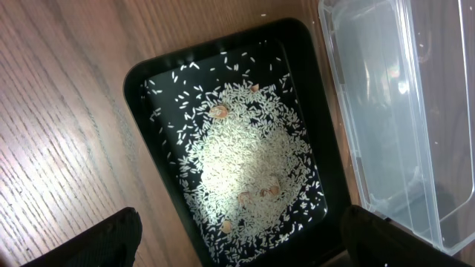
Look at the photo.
The lateral shift required before the jaws line up with the rice-strewn black tray at (276, 44) is 4.3 cm to the right.
Moving straight along its axis, the tool tip reaches the level of the rice-strewn black tray at (276, 44) after 22.4 cm.
